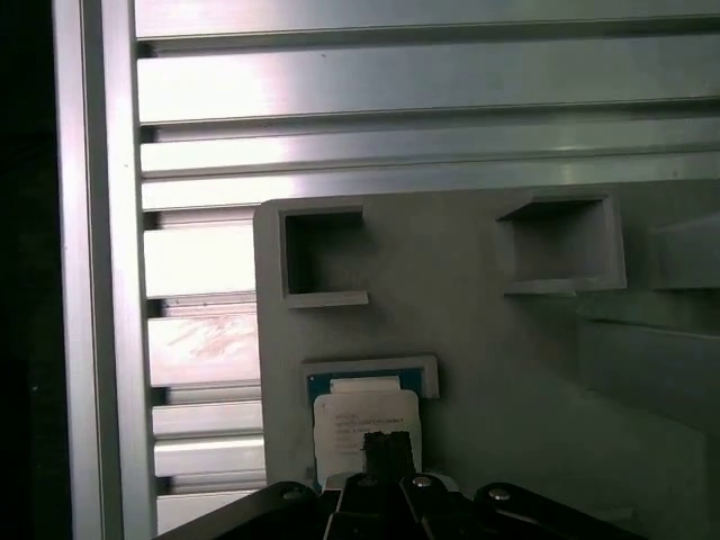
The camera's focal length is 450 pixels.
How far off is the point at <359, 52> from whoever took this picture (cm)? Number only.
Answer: 20.6
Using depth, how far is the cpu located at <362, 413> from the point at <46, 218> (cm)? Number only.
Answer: 113.0
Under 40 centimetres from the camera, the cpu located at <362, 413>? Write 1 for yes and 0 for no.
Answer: 1
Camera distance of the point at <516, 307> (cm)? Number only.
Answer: 19.7
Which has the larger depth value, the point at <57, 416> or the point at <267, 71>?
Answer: point at <57, 416>
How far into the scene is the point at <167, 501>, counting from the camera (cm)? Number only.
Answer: 19.8
